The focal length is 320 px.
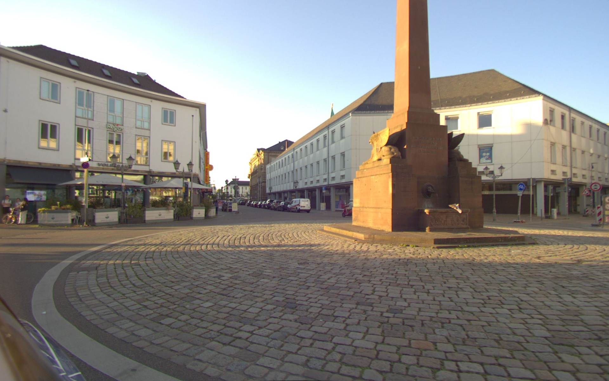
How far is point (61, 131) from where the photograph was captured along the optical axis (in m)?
24.3

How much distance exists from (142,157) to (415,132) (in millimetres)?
26156

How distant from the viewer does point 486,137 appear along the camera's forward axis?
33529 mm

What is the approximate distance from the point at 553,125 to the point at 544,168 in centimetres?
514

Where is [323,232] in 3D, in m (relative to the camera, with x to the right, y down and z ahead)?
(0.91, 1.59, 12.03)

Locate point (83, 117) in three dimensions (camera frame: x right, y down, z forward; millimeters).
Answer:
(-17482, -5667, 25608)

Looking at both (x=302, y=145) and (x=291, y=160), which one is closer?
(x=302, y=145)

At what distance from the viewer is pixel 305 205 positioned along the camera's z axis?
40.4 metres

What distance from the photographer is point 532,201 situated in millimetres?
25924

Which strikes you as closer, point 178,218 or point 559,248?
point 559,248

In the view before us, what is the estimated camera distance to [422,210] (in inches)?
396

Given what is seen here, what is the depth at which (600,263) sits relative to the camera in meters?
6.34

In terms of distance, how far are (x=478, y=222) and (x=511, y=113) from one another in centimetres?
2807

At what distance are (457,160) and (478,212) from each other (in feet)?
6.22

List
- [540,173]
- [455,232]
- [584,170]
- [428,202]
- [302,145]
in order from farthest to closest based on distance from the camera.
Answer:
[302,145], [584,170], [540,173], [428,202], [455,232]

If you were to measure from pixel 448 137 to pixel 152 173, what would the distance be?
2677cm

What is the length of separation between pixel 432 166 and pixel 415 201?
5.68ft

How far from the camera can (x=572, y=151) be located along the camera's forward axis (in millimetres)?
34710

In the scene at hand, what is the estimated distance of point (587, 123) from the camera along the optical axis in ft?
125

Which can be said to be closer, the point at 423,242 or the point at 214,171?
the point at 423,242

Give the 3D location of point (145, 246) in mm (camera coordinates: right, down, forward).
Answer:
(-4978, 1804, 10219)

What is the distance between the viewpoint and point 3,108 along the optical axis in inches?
833

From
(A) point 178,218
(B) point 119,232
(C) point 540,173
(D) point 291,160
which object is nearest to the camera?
(B) point 119,232
